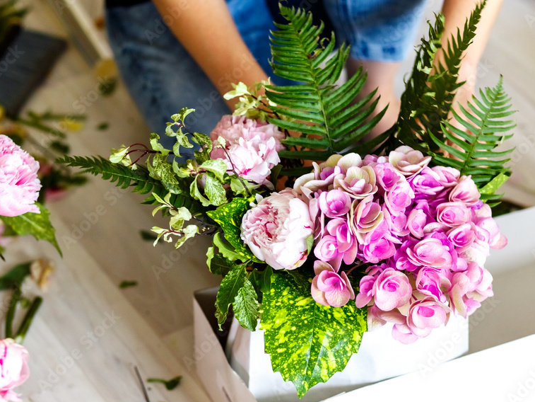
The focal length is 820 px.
How far apart, point to point, are the white gift box at pixel (357, 369) and the variegated green leaf at pixel (308, 332)? Answer in inches. Say it as you would aloud.
Four inches

How far off is the variegated green leaf at pixel (308, 332) from whoever took this picture? Answer in inches. Say it as you would aloud.
Twenty-nine inches

how wide would u say the variegated green leaf at pixel (308, 332) is
Answer in inches. Say it as you would aloud.
Four inches

Find the depth of the white gift box at pixel (357, 369). Answer in inches. Say it as you would aloud.
Thirty-two inches

Depth estimate for the green fern frond at pixel (316, 93), please. Answer in inches. Say it as you would aloud.
Twenty-nine inches

